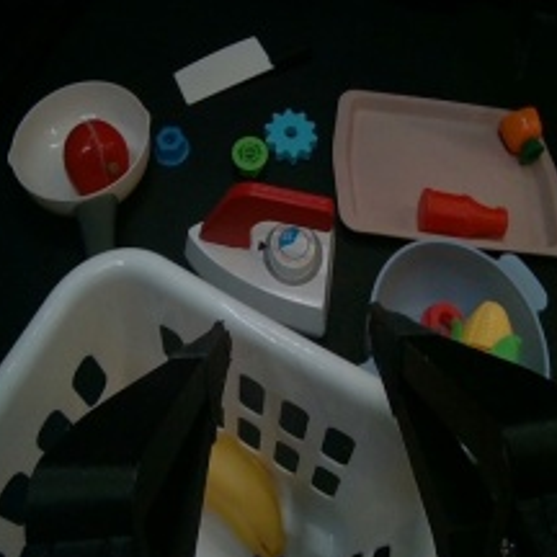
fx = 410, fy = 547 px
Find a grey bowl and give the pixel. (Use "null" if it's out of view.)
(x=465, y=297)
Range to the surface at (x=460, y=181) in centimetres? Digits only.
36.6
What's the straight distance from the surface at (x=470, y=156) over to the surface at (x=96, y=522) in centimetres? Digits only.
39.7
If I'm looking through this camera, how far away is the white bowl at (x=76, y=143) in centimetres? Digits only. (Use "null" if it's out of view.)
33.8
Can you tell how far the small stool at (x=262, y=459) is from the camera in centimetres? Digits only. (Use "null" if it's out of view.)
null
